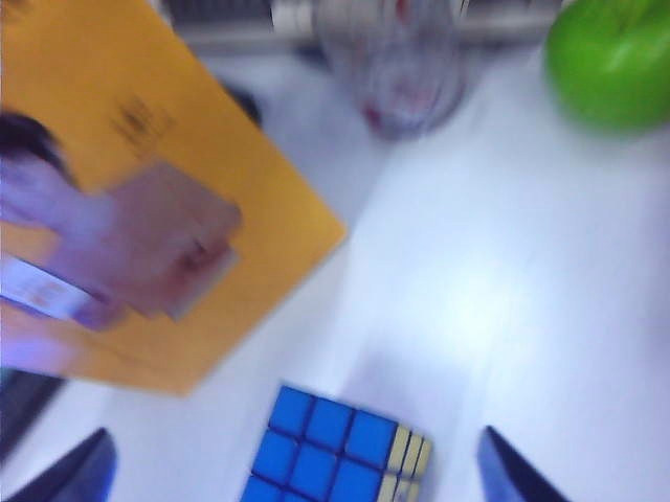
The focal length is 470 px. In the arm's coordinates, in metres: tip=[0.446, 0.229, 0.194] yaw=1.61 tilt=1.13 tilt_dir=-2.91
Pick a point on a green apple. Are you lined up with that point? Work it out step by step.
Green apple: pixel (612, 64)
Going straight down, the gripper lands at: (450, 495)
Gap right in the picture ≈ 0.106 m
Gap up in the picture ≈ 0.177 m
Picture right, in the arm's axes = (cos(yaw), sin(yaw)) = (cos(1.61), sin(1.61)) = (-0.039, 0.999)
Picture up, in the arm's axes = (-sin(yaw), cos(yaw)) = (-0.999, -0.039)
Move = gap right · picture right + gap up · picture up = 0.106 · (-0.039, 0.999) + 0.177 · (-0.999, -0.039) = (-0.181, 0.099) m
Goal = tip + move = (0.446, 0.229) + (-0.181, 0.099) = (0.265, 0.328) m
Length of the move = √((-0.181)² + 0.099²) = 0.206 m
Lined up (within 0.02 m)? 0.206 ≥ 0.02, so no
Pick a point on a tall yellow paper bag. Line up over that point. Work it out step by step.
Tall yellow paper bag: pixel (137, 208)
Going straight down, the gripper lands at: (450, 495)
Gap right in the picture ≈ -0.095 m
Gap up in the picture ≈ 0.098 m
Picture right, in the arm's axes = (cos(yaw), sin(yaw)) = (cos(1.61), sin(1.61)) = (-0.039, 0.999)
Picture up, in the arm's axes = (-sin(yaw), cos(yaw)) = (-0.999, -0.039)
Move = gap right · picture right + gap up · picture up = -0.095 · (-0.039, 0.999) + 0.098 · (-0.999, -0.039) = (-0.094, -0.099) m
Goal = tip + move = (0.446, 0.229) + (-0.094, -0.099) = (0.352, 0.130) m
Length of the move = √((-0.094)² + (-0.099)²) = 0.137 m
Lined up before the move (within 0.02 m)? 0.137 ≥ 0.02, so no
